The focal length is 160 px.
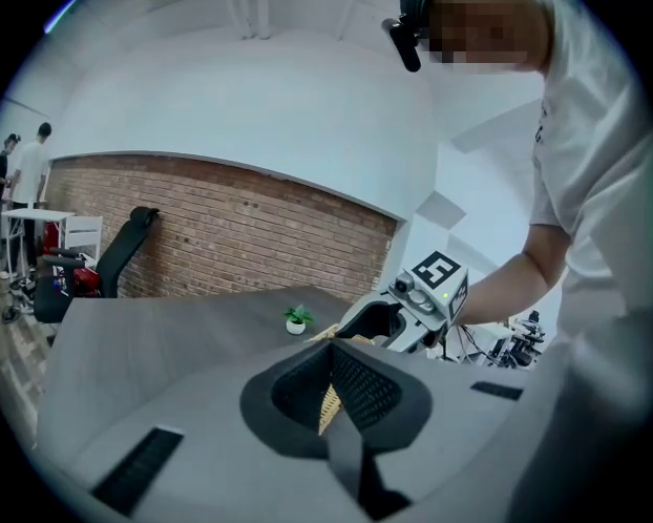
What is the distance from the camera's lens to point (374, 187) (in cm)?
96.9

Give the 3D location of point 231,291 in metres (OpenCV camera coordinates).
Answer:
(-0.677, 0.215, 1.021)

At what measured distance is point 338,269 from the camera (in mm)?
1151

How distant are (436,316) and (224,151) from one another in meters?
1.223

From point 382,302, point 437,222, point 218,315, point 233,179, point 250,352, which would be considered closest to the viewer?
point 382,302

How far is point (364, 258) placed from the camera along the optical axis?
1.180 metres

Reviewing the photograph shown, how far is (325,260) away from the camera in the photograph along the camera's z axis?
112.3 centimetres

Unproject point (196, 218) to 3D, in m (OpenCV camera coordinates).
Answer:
(-0.900, -0.294, 0.896)

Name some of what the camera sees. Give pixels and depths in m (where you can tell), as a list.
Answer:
- wicker [330,405]
- brick wall [231,237]: 0.968 m
- office chair [121,252]

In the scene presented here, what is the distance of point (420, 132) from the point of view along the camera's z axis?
95.8cm

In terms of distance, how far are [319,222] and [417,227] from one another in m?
0.691

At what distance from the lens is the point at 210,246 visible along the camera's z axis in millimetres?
946

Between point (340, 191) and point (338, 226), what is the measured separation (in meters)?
0.250

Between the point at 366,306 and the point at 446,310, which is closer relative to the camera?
the point at 446,310

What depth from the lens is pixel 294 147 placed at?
836 mm

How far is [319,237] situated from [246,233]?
19.76 inches

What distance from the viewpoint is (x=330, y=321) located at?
0.625 meters
